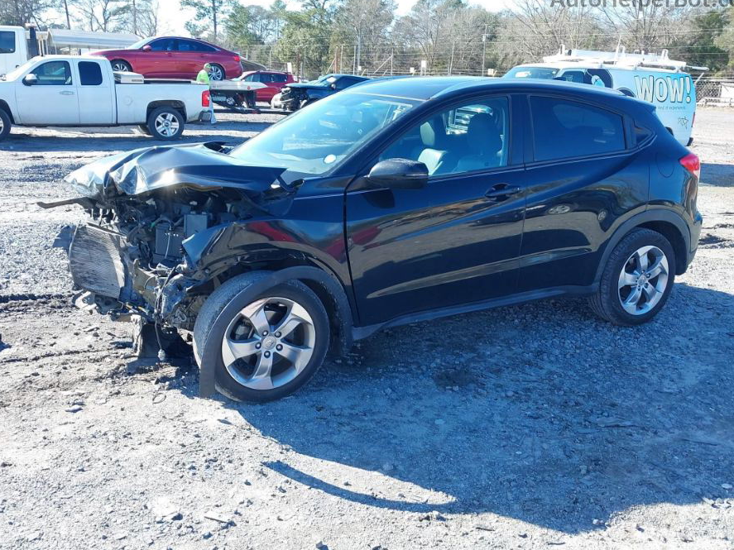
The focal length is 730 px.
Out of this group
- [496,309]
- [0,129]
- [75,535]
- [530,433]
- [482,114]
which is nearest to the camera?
[75,535]

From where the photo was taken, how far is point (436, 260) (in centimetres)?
469

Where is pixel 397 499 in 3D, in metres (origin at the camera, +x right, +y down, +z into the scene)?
(0.15, 1.07, 3.51)

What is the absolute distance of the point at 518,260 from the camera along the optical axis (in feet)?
16.6

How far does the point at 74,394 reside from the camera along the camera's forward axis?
171 inches

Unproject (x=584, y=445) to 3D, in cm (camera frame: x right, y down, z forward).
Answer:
(119, 93, 402)

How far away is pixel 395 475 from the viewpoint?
3.70 metres

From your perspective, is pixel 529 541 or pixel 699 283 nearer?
pixel 529 541

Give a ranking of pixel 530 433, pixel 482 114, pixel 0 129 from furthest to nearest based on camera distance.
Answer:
pixel 0 129
pixel 482 114
pixel 530 433

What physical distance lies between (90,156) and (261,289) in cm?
1058

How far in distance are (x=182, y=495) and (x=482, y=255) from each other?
8.06ft

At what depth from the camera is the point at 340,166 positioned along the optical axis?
14.6ft

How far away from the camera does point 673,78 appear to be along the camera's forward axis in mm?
15513

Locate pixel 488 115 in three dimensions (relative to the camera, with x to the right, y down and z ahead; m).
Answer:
(0.83, -1.09, 4.98)

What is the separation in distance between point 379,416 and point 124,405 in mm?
1475

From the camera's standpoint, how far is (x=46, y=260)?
6871 millimetres

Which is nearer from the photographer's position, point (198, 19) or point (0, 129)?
point (0, 129)

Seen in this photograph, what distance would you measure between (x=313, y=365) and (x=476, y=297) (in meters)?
1.28

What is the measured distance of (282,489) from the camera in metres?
3.54

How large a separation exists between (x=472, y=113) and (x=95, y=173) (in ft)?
8.08

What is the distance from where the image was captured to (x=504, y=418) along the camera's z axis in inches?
169

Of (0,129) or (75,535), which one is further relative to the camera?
(0,129)

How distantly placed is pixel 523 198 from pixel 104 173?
2.71m
